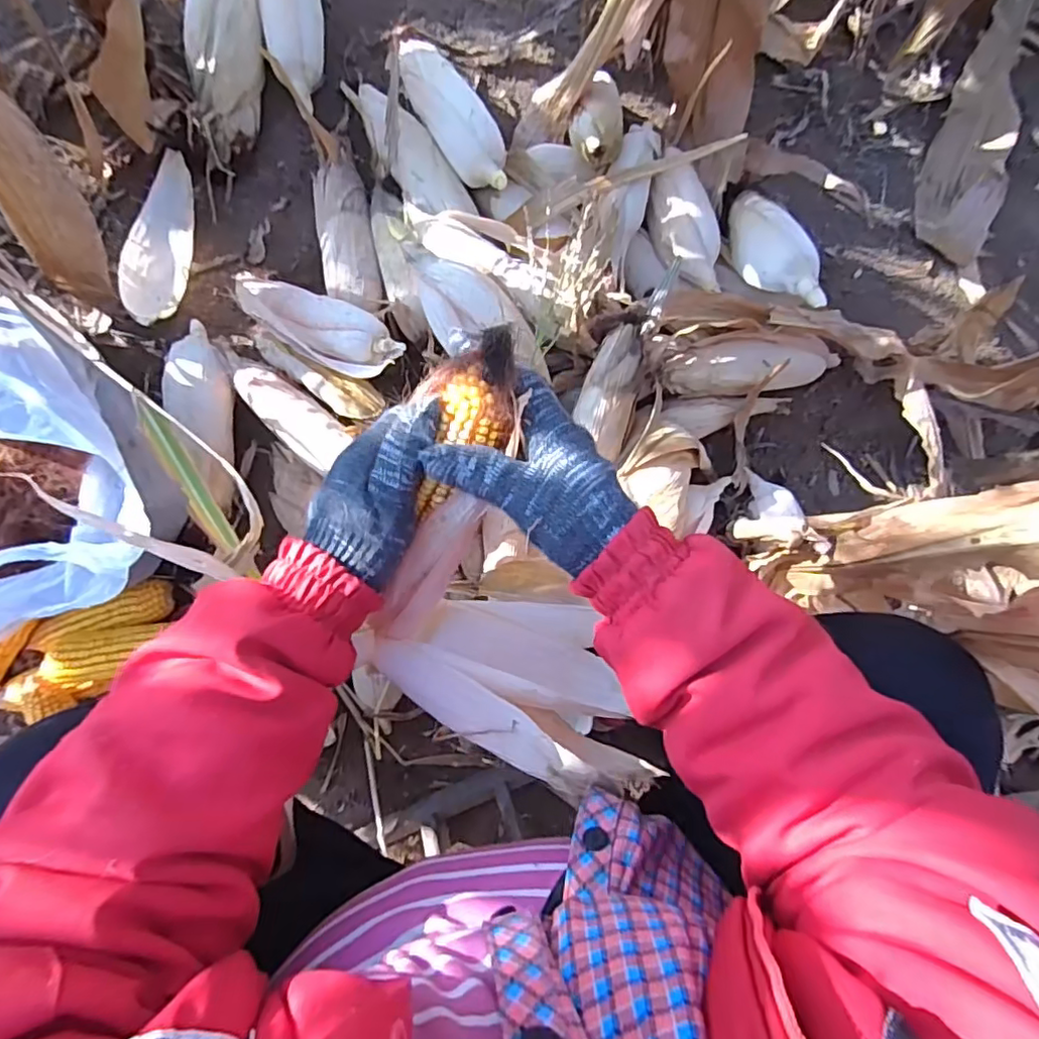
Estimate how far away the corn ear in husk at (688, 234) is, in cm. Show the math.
Opposite edges: (669, 168), (710, 291)
True span ≈ 14.7 cm
Apparent span = √((710 - 669)² + (291 - 168)²) = 130 px
Focal length ≈ 590 px
Distance from the camera = focal length · true span / apparent span = 590 · 14.7 / 130 = 66.7 cm
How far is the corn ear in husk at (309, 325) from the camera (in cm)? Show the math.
Opposite edges: (233, 278), (401, 355)
True span ≈ 19.6 cm
Apparent span = √((401 - 233)² + (355 - 278)²) = 185 px
Distance from the camera = focal length · true span / apparent span = 590 · 19.6 / 185 = 62.5 cm
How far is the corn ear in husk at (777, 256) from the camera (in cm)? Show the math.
Opposite edges: (739, 194), (825, 307)
True span ≈ 16.2 cm
Apparent span = √((825 - 739)² + (307 - 194)²) = 142 px
Distance from the camera = focal length · true span / apparent span = 590 · 16.2 / 142 = 67.3 cm
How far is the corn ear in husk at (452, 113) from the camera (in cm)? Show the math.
Opposite edges: (403, 40), (503, 188)
True span ≈ 20.7 cm
Apparent span = √((503 - 403)² + (188 - 40)²) = 179 px
Distance from the camera = focal length · true span / apparent span = 590 · 20.7 / 179 = 68.2 cm
